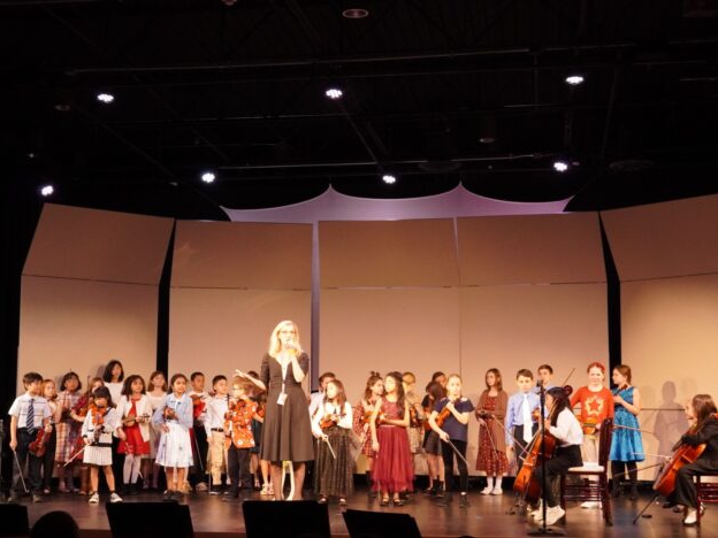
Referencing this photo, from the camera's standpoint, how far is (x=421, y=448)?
40.5ft

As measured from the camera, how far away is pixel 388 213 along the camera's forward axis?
1409cm

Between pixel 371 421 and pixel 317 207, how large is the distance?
485 centimetres

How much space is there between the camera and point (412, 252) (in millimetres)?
13505

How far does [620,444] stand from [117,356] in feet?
22.8

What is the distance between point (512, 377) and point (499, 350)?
0.42 metres

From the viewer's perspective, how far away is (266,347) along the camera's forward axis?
13.8 meters

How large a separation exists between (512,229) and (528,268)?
0.60 meters

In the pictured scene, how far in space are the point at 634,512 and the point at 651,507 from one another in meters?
0.56

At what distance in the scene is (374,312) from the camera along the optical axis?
13685 mm

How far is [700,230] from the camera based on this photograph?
1222 cm

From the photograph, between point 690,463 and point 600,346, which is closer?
point 690,463

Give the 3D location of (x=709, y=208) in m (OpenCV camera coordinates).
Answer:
(4.48, -0.77, 12.02)

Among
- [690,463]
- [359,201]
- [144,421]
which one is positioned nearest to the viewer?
[690,463]

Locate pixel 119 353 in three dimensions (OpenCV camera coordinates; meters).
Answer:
(-3.44, 1.21, 13.34)

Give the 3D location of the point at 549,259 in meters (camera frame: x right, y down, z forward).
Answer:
(2.67, -0.14, 13.16)

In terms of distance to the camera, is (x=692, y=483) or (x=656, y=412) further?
(x=656, y=412)

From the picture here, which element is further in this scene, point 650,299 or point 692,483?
point 650,299

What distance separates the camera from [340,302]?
13763 mm

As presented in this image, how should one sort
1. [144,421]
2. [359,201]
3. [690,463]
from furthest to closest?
[359,201] > [144,421] > [690,463]

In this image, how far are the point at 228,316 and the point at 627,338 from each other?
570 cm

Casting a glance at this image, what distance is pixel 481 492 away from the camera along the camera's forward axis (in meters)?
11.8

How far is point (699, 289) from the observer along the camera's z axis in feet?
40.5
